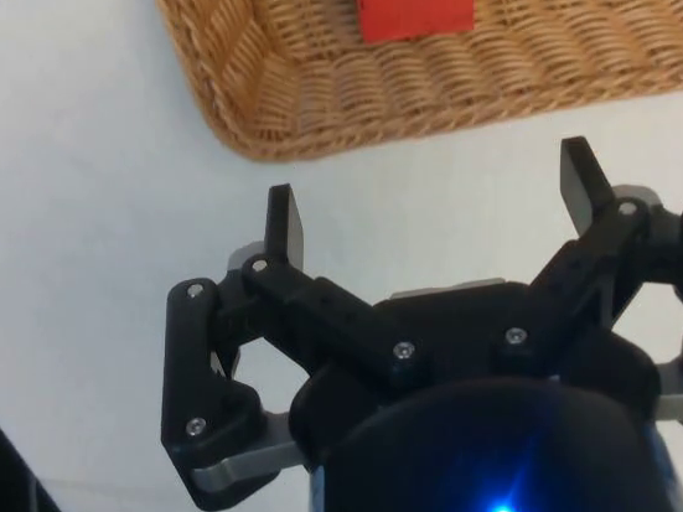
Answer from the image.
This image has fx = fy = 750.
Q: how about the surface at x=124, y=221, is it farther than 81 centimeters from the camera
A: nope
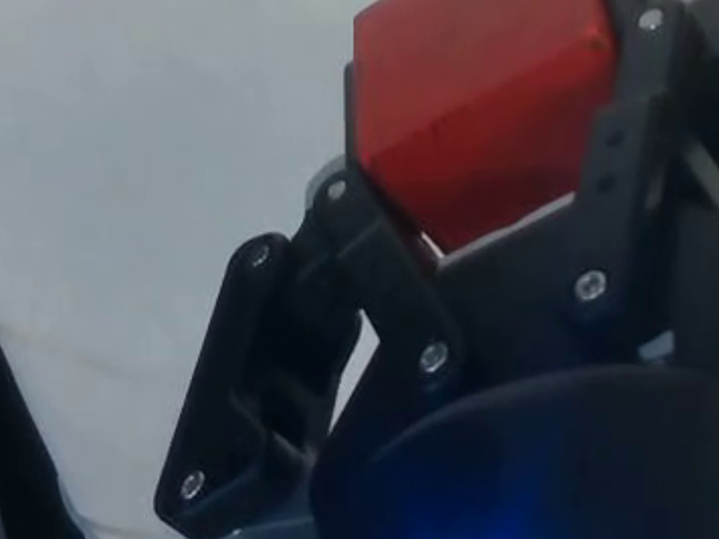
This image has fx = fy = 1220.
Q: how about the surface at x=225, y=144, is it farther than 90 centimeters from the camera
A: nope
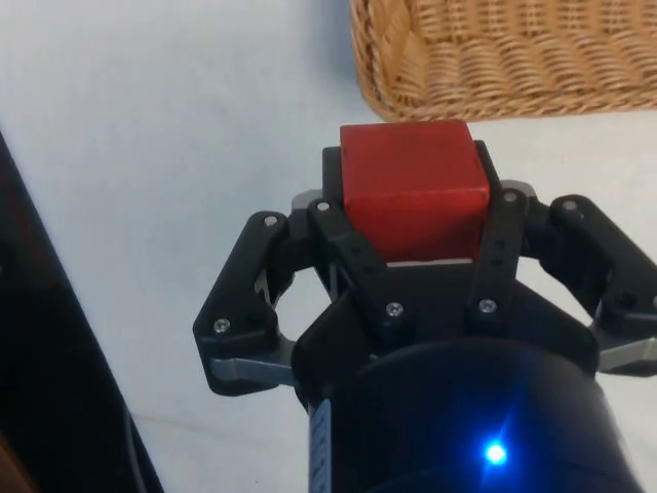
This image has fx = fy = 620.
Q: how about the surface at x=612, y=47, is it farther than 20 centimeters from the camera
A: yep
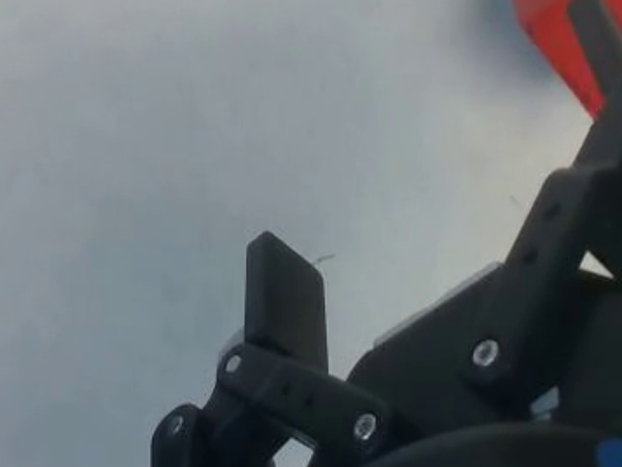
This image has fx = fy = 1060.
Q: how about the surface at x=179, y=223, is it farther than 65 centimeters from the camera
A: nope
